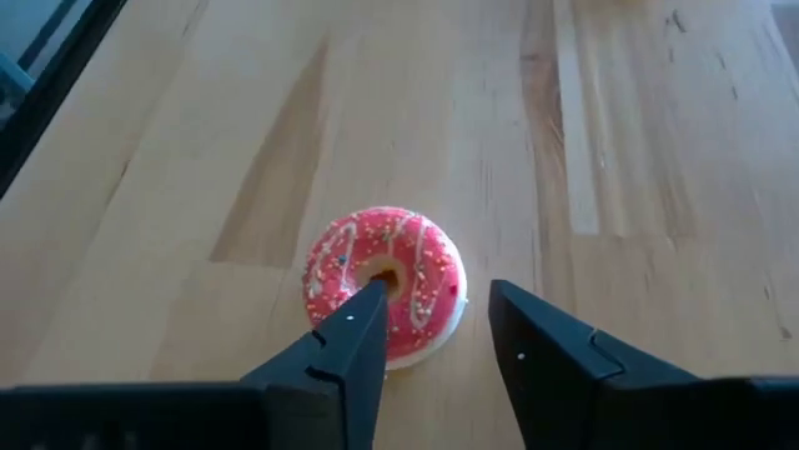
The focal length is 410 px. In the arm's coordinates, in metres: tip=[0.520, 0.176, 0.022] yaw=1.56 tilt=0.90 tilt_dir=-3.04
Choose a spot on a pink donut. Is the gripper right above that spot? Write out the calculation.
Pink donut: at (383, 243)
Spot straight below the gripper: (445, 296)
Error right in the image ≈ -0.017 m
Error up in the image ≈ 0.017 m
Image right, in the arm's axes = (cos(yaw), sin(yaw)) = (cos(1.56), sin(1.56)) = (0.011, 1.000)
Image up, in the arm's axes = (-sin(yaw), cos(yaw)) = (-1.000, 0.011)
Move = error right × image right + error up × image up = -0.017 × (0.011, 1.000) + 0.017 × (-1.000, 0.011) = (-0.017, -0.017) m
Target = tip + move = (0.520, 0.176) + (-0.017, -0.017) = (0.503, 0.159) m
Distance to move = √((-0.017)² + (-0.017)²) = 0.024 m
Lined up (within 0.02 m)? 0.024 ≥ 0.02, so no
